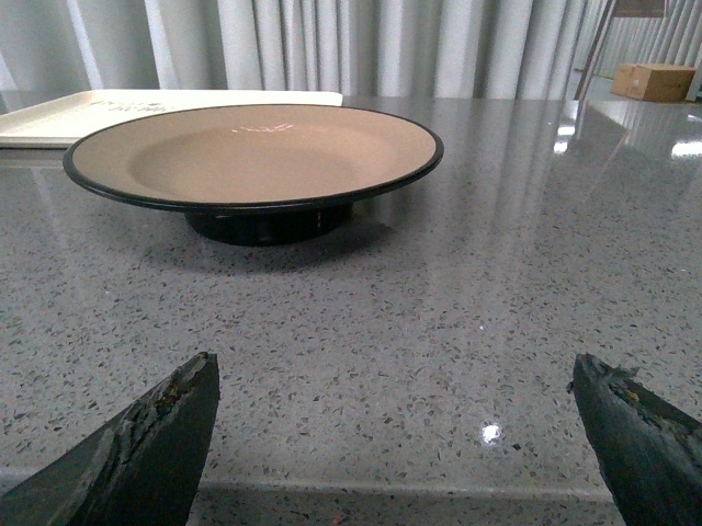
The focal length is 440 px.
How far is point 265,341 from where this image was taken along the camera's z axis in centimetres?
18.0

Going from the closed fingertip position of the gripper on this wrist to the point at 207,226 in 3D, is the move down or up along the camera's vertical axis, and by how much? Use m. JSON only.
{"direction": "up", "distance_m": 0.047}

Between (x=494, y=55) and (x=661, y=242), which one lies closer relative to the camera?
(x=661, y=242)

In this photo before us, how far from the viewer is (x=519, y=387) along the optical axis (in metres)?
0.159

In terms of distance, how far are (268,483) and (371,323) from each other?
0.082m

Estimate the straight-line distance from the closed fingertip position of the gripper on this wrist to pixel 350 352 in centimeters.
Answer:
7.6

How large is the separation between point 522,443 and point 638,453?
0.209ft

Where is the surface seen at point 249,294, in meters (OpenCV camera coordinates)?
(-0.049, 0.012, 0.210)

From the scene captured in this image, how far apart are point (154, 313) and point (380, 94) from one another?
616 mm

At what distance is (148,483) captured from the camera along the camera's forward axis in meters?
0.074

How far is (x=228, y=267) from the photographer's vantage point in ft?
0.759

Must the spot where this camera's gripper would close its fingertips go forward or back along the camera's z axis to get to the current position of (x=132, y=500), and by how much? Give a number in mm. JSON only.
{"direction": "back", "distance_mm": 30}

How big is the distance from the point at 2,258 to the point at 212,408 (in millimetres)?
217

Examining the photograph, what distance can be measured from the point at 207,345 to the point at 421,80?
0.656 metres

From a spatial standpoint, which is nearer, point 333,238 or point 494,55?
point 333,238

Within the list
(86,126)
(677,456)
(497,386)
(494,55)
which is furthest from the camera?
(494,55)

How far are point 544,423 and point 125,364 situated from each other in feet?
0.506

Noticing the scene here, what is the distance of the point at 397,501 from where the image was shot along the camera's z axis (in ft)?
0.403

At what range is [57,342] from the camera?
0.584ft

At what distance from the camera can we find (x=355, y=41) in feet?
2.164

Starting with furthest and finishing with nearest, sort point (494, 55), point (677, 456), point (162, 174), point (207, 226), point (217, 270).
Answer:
1. point (494, 55)
2. point (162, 174)
3. point (207, 226)
4. point (217, 270)
5. point (677, 456)

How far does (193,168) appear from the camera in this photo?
1.013ft

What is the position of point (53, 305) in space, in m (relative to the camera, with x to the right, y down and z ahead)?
(-0.138, 0.017, 0.201)

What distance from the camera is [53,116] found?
21.08 inches

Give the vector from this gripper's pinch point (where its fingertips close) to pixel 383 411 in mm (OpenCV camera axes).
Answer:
(3, 27, 49)

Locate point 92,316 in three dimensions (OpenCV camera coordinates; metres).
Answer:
(-0.115, 0.021, 0.194)

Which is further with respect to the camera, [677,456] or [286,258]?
[286,258]
